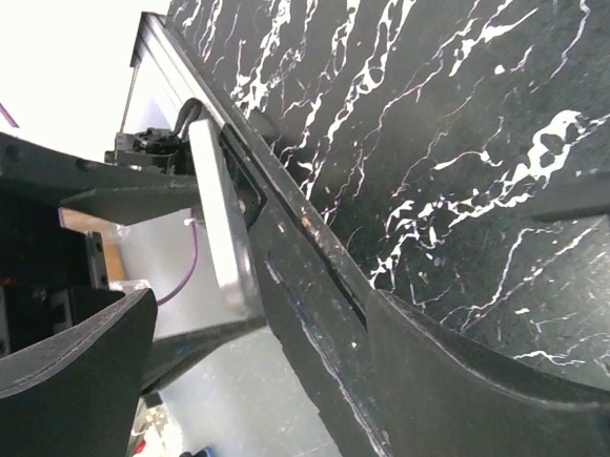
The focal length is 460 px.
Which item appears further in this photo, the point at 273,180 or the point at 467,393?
the point at 273,180

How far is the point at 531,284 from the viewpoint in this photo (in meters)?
0.31

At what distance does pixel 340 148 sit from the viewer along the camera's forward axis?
431mm

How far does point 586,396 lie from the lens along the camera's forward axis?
0.07 metres

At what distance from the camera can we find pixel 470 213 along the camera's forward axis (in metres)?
0.34

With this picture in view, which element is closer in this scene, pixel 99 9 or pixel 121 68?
pixel 99 9

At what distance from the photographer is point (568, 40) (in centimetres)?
28.8

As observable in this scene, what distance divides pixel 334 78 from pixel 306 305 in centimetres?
23.0

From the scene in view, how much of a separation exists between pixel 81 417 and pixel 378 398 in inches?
14.94

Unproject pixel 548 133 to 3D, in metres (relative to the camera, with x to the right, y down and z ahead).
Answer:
(0.153, -0.060, 0.301)

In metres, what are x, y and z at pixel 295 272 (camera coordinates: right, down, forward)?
(-0.012, 0.048, 0.495)

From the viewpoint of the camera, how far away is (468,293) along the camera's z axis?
0.35 metres

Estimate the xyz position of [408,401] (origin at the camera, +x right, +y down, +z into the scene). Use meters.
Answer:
(0.023, 0.039, 0.104)

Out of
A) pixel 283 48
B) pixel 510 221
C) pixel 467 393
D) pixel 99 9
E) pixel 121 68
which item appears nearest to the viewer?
pixel 467 393

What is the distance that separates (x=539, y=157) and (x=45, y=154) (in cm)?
28.8

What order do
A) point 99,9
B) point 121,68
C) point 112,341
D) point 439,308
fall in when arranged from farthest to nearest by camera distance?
point 121,68, point 99,9, point 439,308, point 112,341

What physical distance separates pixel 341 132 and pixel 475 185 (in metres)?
0.14

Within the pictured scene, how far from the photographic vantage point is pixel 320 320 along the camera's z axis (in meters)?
0.47

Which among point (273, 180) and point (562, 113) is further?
point (273, 180)

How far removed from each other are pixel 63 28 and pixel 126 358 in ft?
2.34

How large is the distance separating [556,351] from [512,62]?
19.1cm

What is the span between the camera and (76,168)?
199 millimetres

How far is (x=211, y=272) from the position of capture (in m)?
0.63
